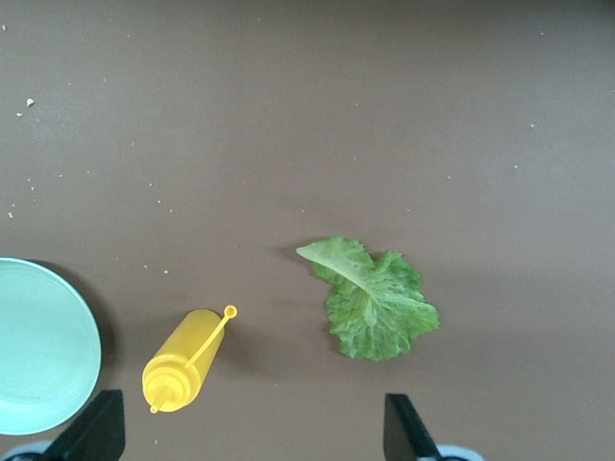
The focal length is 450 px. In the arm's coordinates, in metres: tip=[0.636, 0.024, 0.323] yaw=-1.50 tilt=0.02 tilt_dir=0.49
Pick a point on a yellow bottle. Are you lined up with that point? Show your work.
Yellow bottle: pixel (173, 376)
Spot straight below the gripper: (277, 268)
Offset right in the picture ≈ -0.079 m
Offset up in the picture ≈ -0.062 m
Picture right, in the arm's axes = (cos(yaw), sin(yaw)) = (cos(-1.50), sin(-1.50)) = (0.071, -0.997)
Picture up, in the arm's axes = (-sin(yaw), cos(yaw)) = (0.997, 0.071)
Move = offset right × picture right + offset up × picture up = -0.079 × (0.071, -0.997) + (-0.062) × (0.997, 0.071) = (-0.067, 0.074) m
Target = tip + move = (0.636, 0.024) + (-0.067, 0.074) = (0.569, 0.098) m
Distance to move = √((-0.067)² + 0.074²) = 0.100 m
Lined up (within 0.02 m)? 0.100 ≥ 0.02, so no
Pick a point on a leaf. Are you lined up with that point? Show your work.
Leaf: pixel (378, 311)
Spot straight below the gripper: (277, 268)
Offset right in the picture ≈ 0.107 m
Offset up in the picture ≈ -0.045 m
Picture right, in the arm's axes = (cos(yaw), sin(yaw)) = (cos(-1.50), sin(-1.50)) = (0.071, -0.997)
Picture up, in the arm's axes = (-sin(yaw), cos(yaw)) = (0.997, 0.071)
Move = offset right × picture right + offset up × picture up = 0.107 × (0.071, -0.997) + (-0.045) × (0.997, 0.071) = (-0.037, -0.110) m
Target = tip + move = (0.636, 0.024) + (-0.037, -0.110) = (0.599, -0.086) m
Distance to move = √((-0.037)² + (-0.110)²) = 0.116 m
Lined up (within 0.02 m)? 0.116 ≥ 0.02, so no
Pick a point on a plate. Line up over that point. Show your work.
Plate: pixel (10, 343)
Spot straight below the gripper: (277, 268)
Offset right in the picture ≈ -0.300 m
Offset up in the picture ≈ -0.083 m
Picture right, in the arm's axes = (cos(yaw), sin(yaw)) = (cos(-1.50), sin(-1.50)) = (0.071, -0.997)
Picture up, in the arm's axes = (-sin(yaw), cos(yaw)) = (0.997, 0.071)
Move = offset right × picture right + offset up × picture up = -0.300 × (0.071, -0.997) + (-0.083) × (0.997, 0.071) = (-0.104, 0.293) m
Target = tip + move = (0.636, 0.024) + (-0.104, 0.293) = (0.532, 0.317) m
Distance to move = √((-0.104)² + 0.293²) = 0.311 m
Lined up before moving (within 0.02 m)? 0.311 ≥ 0.02, so no
